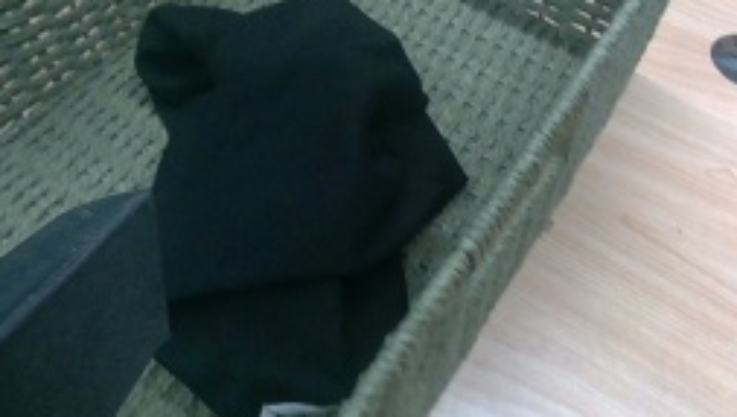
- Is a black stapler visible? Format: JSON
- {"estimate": false}
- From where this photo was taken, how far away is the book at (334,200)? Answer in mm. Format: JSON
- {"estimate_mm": null}
- How far back from the lens is the surface at (222,179)? Answer in mm. Format: JSON
- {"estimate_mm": 254}
- Quick sanity check: the surface at (499,97) more than 590 mm out from the camera? Format: JSON
- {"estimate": false}
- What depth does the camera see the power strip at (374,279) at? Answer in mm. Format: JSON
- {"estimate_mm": null}
